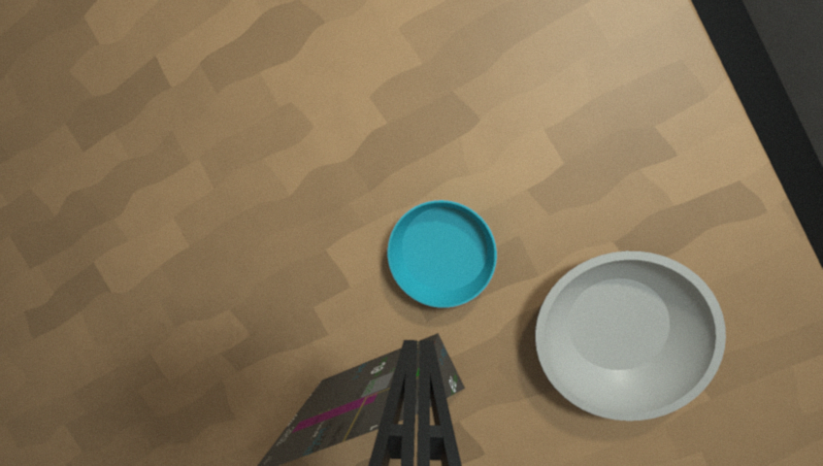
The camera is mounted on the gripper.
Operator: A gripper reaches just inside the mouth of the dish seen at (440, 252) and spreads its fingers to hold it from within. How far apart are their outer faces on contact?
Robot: 0.06 m
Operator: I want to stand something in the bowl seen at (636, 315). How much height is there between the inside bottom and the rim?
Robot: 0.02 m
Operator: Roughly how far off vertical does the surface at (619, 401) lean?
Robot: 32 degrees
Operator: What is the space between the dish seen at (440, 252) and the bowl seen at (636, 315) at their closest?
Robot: 0.03 m
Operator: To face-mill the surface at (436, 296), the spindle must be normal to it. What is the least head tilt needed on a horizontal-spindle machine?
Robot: 17 degrees
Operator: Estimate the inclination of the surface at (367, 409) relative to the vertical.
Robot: 0 degrees
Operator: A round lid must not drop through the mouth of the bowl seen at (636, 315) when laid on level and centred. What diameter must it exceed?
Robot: 0.08 m
